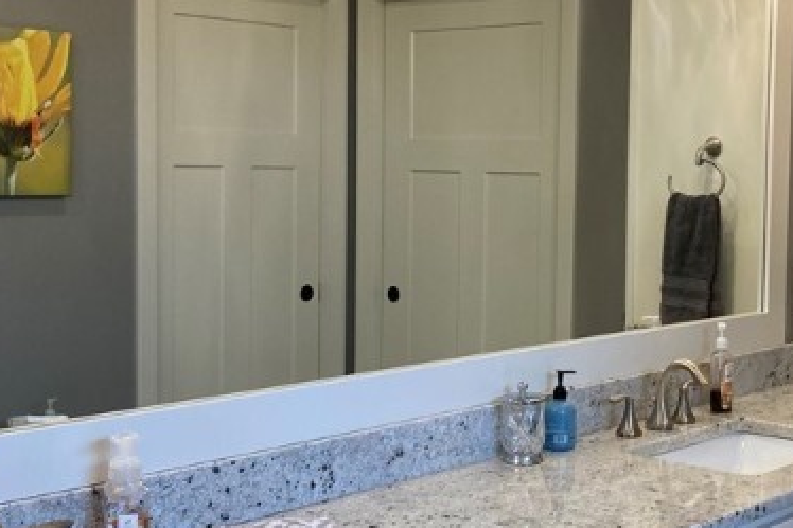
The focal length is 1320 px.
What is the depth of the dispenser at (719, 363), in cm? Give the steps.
Endpoints: (720, 323), (720, 415)
Real size: about 21.0 cm
Size in the image = 415 - 323 = 92 px
Depth = focal length * real size / size in the image = 1320 * 21.0 / 92 = 301.3 cm
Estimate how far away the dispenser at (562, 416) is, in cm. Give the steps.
Endpoints: (562, 369), (560, 454)
Real size: about 16.6 cm
Size in the image = sqrt((562 - 560)^2 + (454 - 369)^2) = 85 px
Depth = focal length * real size / size in the image = 1320 * 16.6 / 85 = 257.8 cm
